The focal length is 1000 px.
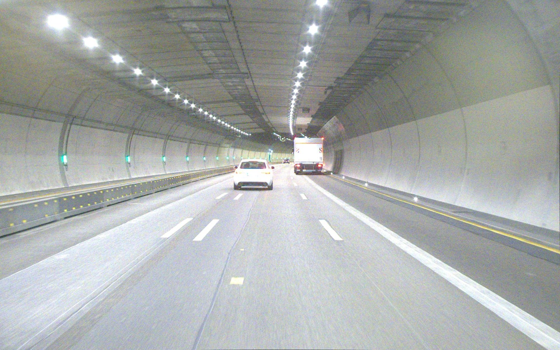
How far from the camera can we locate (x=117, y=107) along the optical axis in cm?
5507

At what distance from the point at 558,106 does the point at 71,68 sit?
2166cm

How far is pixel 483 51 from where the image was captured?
2533 centimetres

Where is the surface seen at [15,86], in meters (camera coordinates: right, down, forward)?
(-9.16, -2.94, 34.88)

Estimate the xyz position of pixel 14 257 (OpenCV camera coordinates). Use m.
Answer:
(-3.90, 1.27, 14.78)

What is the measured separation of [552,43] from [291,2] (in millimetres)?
6799

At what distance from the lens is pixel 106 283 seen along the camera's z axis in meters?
12.0

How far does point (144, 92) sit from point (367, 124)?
18595mm

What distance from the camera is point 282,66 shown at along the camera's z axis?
136ft

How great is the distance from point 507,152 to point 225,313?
57.5 feet

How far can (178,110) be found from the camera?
72.1 metres

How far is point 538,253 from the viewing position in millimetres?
16193

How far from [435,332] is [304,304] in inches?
75.4

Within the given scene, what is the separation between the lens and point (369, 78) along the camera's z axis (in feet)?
146

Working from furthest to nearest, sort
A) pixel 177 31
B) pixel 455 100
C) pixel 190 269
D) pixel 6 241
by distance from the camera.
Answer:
1. pixel 455 100
2. pixel 177 31
3. pixel 6 241
4. pixel 190 269

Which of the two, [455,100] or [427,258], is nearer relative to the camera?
[427,258]

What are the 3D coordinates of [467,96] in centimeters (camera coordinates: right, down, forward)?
(570, -223, 3001)

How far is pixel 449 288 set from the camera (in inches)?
467

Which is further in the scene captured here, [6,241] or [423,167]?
[423,167]

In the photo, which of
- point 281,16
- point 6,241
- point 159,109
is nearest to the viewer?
point 6,241

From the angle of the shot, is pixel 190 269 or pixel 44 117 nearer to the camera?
pixel 190 269

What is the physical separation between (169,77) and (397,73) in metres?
11.1

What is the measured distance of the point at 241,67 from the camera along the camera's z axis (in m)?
42.5
